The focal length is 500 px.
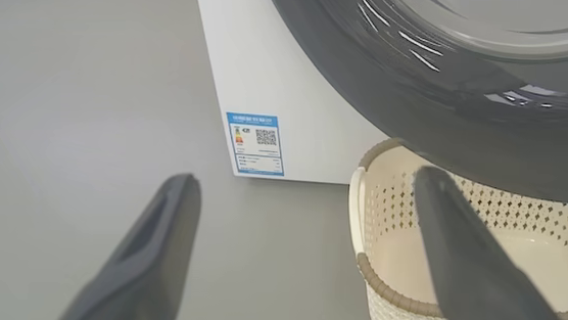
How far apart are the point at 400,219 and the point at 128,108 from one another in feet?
1.745

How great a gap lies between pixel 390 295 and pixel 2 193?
24.27 inches

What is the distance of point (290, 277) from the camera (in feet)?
2.015

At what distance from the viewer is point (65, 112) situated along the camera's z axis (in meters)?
0.910

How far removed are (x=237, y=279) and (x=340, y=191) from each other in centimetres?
19.2

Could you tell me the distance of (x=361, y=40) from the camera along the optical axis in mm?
474

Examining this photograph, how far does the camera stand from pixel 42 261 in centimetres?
66.9

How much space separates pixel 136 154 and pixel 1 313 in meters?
0.288

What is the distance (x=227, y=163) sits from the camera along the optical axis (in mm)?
778

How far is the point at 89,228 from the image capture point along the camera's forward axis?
2.312 feet

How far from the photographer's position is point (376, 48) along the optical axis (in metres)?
0.465

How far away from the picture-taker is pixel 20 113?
0.915m

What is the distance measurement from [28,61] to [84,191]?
44.7cm

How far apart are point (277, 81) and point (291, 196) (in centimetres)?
18.7

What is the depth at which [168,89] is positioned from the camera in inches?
37.05

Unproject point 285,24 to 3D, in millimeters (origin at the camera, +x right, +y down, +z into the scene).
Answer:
(3, -149, 542)

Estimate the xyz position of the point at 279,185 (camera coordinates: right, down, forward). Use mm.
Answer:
(-4, 37, 735)

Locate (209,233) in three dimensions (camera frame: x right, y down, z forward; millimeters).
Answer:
(-95, 97, 677)
